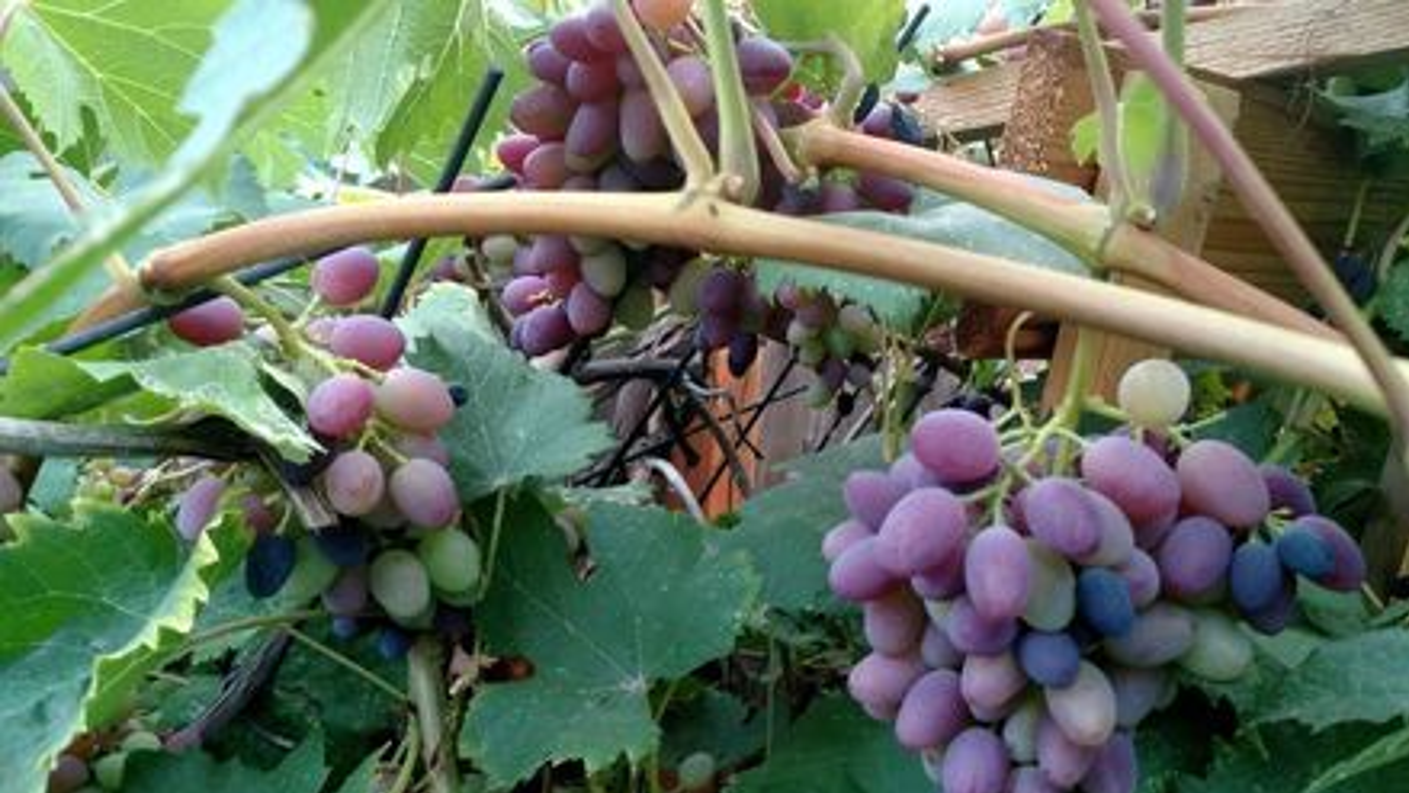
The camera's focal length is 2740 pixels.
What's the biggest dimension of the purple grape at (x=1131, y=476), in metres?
0.023 m

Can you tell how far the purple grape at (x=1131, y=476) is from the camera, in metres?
0.593 m

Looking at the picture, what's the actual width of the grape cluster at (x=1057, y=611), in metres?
0.096 m

